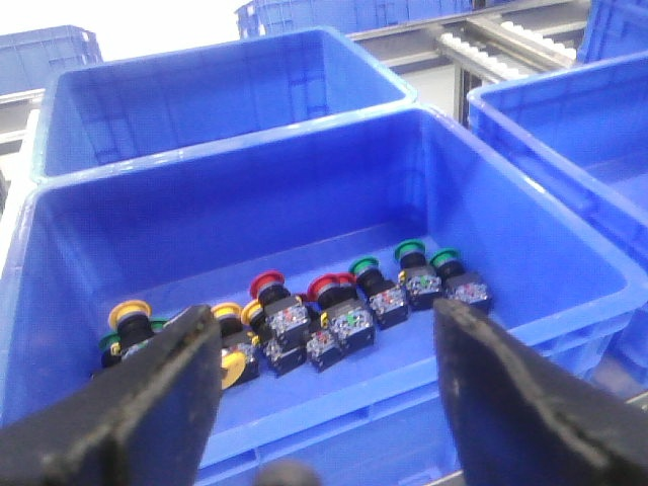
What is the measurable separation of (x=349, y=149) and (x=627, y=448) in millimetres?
507

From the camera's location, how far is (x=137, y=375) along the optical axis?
0.081 meters

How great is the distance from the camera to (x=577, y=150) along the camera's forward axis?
0.677m

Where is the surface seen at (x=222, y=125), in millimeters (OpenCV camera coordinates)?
(-171, -159, 827)

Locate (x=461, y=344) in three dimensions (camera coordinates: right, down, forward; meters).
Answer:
(0.027, 0.025, 0.100)

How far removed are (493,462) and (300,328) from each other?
1.247 feet

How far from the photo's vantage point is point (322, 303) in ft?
1.587

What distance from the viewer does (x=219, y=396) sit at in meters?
0.110

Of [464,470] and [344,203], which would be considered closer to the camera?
[464,470]

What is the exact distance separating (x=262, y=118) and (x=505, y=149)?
44.7cm

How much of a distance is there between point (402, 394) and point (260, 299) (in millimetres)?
225

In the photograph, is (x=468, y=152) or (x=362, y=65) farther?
(x=362, y=65)

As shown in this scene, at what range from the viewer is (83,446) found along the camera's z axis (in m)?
0.061

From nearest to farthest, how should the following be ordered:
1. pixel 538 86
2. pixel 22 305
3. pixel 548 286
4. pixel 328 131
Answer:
pixel 22 305, pixel 548 286, pixel 328 131, pixel 538 86

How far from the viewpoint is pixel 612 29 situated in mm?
908

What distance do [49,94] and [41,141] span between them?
0.132 metres

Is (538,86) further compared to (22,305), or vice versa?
(538,86)

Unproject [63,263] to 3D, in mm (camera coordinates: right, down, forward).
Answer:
(-253, 42, 484)

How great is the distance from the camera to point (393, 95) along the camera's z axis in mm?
615

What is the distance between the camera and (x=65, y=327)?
0.436m

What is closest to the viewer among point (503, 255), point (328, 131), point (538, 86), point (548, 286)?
point (548, 286)

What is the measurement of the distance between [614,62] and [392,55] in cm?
68.8

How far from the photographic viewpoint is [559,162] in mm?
452
